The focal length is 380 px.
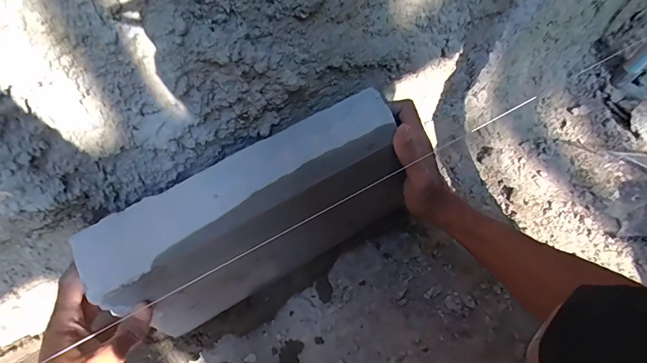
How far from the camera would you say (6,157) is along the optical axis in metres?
0.279

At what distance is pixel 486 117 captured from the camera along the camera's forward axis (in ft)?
2.144

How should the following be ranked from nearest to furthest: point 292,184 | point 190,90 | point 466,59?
point 190,90, point 292,184, point 466,59

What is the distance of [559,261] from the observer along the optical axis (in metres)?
0.379

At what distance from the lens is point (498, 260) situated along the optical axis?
0.392 m

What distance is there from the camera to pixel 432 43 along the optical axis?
45.1 cm

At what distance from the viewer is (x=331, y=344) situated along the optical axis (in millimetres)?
535

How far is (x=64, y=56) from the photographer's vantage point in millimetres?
258

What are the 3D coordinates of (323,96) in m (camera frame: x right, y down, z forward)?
(0.000, -0.096, 0.427)

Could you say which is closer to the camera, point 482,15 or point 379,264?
point 482,15

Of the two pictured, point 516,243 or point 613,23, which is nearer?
point 516,243

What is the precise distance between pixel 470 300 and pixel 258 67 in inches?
17.67

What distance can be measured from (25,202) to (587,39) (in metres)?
0.873

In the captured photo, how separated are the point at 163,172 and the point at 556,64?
68.3cm

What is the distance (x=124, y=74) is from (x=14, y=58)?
66 mm

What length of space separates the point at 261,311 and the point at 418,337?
0.225 meters

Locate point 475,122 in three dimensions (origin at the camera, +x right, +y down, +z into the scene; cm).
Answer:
(26.1, -10.1, 65.1)

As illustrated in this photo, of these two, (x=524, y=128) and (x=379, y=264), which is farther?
(x=524, y=128)

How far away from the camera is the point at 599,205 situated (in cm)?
63.4

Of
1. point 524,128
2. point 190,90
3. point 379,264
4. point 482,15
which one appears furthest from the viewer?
point 524,128

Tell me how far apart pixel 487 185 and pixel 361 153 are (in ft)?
1.221

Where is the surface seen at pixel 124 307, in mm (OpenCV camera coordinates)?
(-180, 114, 343)

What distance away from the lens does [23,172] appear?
0.967 ft
